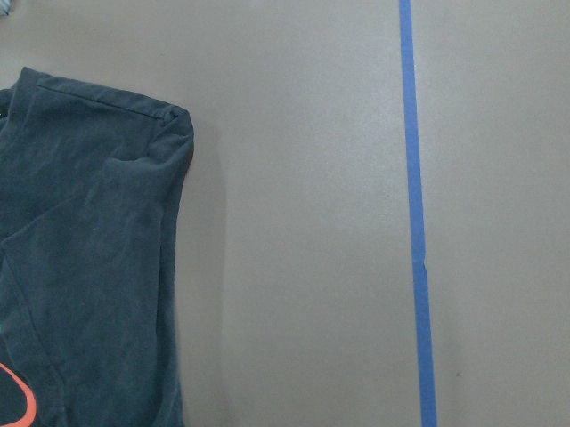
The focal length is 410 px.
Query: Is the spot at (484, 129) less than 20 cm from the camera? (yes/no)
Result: no
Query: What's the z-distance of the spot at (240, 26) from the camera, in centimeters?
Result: 37.2 cm
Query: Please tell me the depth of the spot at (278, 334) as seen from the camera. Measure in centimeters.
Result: 29.3 cm
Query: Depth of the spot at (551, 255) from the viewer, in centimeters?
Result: 29.2 cm
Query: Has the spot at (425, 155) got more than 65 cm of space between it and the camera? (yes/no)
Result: no
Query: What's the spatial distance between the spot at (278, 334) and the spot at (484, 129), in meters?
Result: 0.224 m
